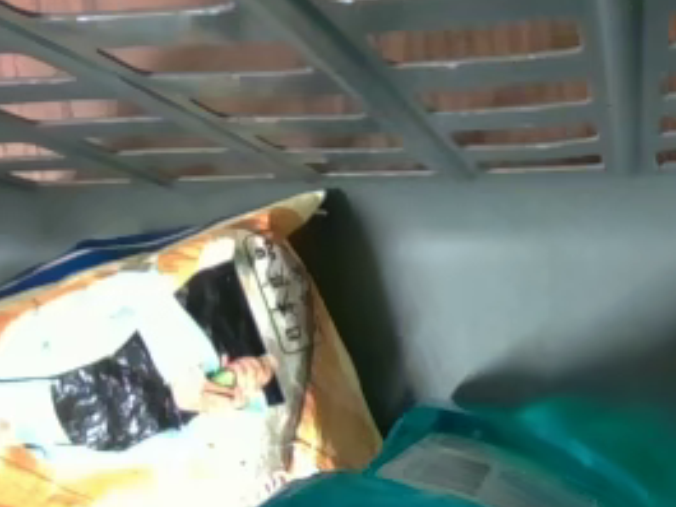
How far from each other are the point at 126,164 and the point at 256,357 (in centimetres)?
5.0

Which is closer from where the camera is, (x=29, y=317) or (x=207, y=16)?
(x=207, y=16)

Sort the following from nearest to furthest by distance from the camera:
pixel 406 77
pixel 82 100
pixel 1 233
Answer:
pixel 406 77 < pixel 82 100 < pixel 1 233

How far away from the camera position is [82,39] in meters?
0.110

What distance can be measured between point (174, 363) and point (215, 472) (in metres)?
0.024

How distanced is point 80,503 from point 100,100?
0.087 meters

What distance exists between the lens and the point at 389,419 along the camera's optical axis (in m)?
0.197

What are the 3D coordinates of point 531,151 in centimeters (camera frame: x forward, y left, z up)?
(15.7, -3.7, 1.9)

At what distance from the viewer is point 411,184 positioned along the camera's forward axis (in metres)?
0.193

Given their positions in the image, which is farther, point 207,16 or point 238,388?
point 238,388

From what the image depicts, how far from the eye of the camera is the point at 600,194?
0.181m

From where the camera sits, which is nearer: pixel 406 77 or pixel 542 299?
pixel 406 77

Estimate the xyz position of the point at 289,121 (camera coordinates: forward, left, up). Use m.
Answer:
(0.147, 0.007, 0.022)

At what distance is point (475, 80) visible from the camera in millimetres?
117

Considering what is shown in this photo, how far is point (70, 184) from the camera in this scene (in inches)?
8.46

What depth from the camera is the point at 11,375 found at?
0.597 feet

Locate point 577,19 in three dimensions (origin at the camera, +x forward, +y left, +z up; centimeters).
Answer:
(9.3, -2.7, 2.7)

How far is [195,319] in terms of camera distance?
17.9 cm

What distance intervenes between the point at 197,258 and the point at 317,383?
3.6 centimetres

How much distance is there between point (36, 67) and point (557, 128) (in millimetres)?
79

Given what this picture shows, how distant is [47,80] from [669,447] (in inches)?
5.57

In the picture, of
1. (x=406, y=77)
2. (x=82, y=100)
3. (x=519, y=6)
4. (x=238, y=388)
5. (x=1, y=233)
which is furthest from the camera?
(x=1, y=233)

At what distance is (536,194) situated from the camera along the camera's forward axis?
0.607 ft
